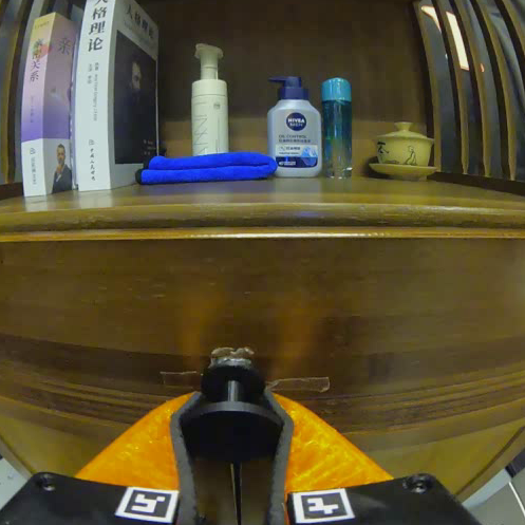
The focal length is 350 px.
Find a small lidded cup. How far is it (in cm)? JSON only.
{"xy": [405, 148], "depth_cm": 35.8}
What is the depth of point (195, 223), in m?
0.150
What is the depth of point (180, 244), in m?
0.145
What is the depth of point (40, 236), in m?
0.152
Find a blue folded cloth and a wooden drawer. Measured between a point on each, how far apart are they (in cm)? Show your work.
Blue folded cloth: at (207, 168), depth ≈ 32.4 cm
Wooden drawer: at (255, 313), depth ≈ 15.2 cm
Difference in the image plane ≈ 13.7 cm
Depth difference = 32.4 − 15.2 = 17.2 cm
Distance = √(difference in the image plane² + depth difference²) = √(13.7² + 17.2²) = 22.0 cm
